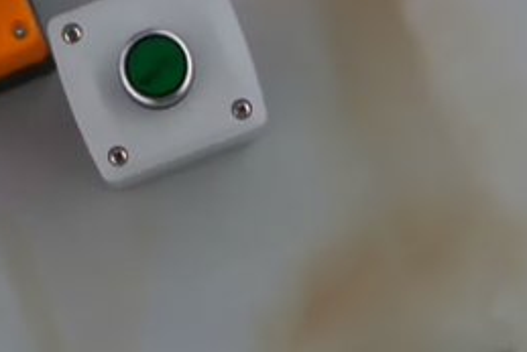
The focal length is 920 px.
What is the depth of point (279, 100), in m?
0.438
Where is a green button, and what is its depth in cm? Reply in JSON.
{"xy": [155, 66], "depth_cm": 35.5}
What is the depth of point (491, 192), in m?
0.434
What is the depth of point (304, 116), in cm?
43.7
